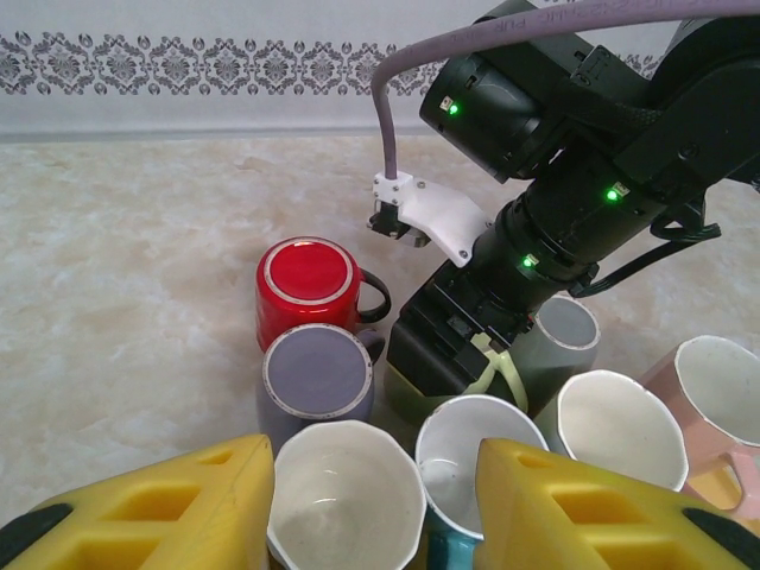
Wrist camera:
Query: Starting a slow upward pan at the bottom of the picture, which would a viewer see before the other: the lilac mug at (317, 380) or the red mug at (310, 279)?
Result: the lilac mug
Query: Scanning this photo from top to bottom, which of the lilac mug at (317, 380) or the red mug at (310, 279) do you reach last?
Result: the lilac mug
